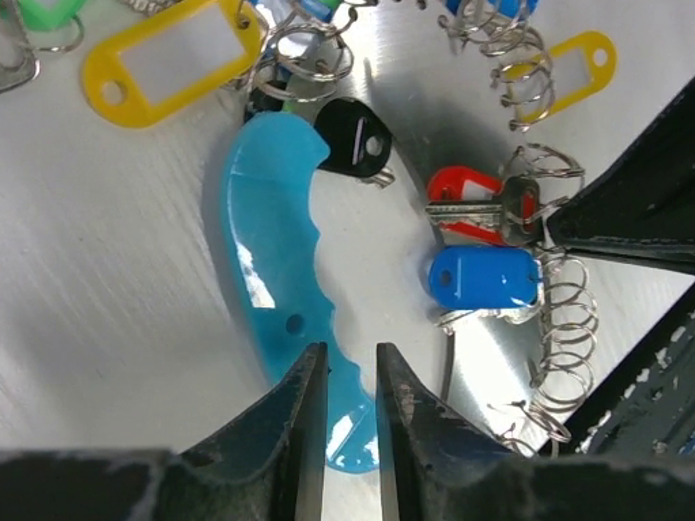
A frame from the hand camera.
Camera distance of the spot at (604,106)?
About 228 millimetres.
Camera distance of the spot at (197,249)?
About 147 millimetres.
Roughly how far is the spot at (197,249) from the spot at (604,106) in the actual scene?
About 184 millimetres.
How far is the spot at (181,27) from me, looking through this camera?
About 141 millimetres.
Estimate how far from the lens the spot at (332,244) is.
About 167 millimetres.
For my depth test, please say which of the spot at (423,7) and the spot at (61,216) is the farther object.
The spot at (423,7).
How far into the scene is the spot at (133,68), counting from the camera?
About 136 millimetres.
